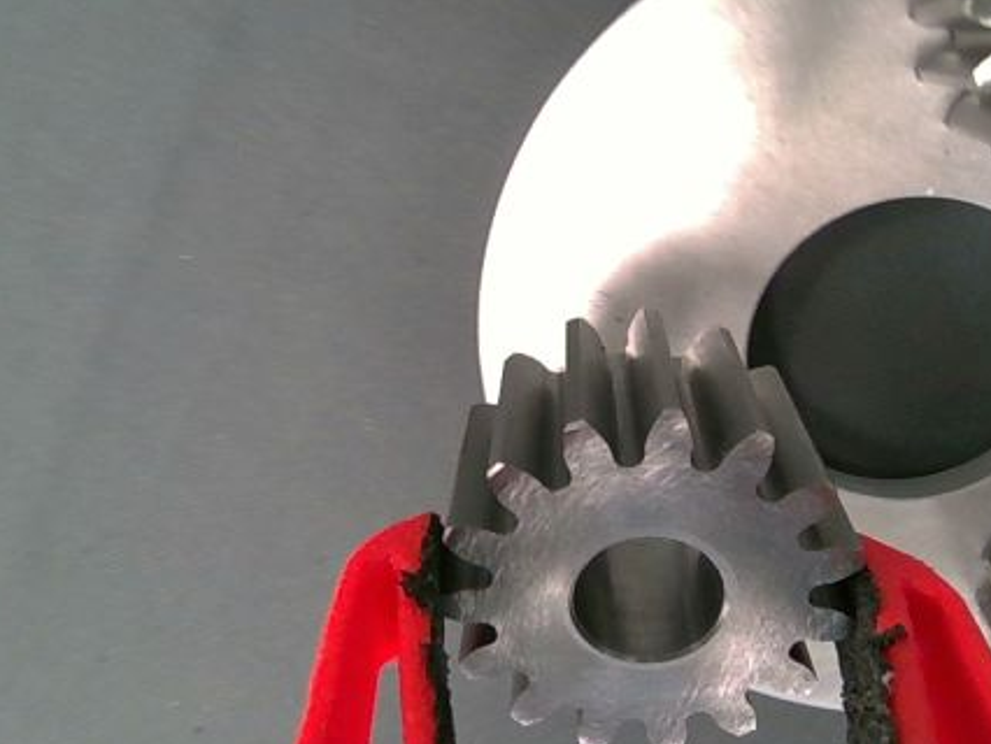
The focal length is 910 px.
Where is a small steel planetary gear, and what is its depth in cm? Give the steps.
Position in the image: (650, 519)
Endpoints: (453, 521), (857, 545)
Span in the image = √((857 − 453)² + (545 − 521)²) = 405 px
Actual span ≈ 3.8 cm
Depth = focal length × actual span ÷ span in the image = 910 × 3.8 ÷ 405 = 8.5 cm
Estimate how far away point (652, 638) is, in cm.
9.4
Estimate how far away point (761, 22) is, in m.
0.127
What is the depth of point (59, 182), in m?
0.156
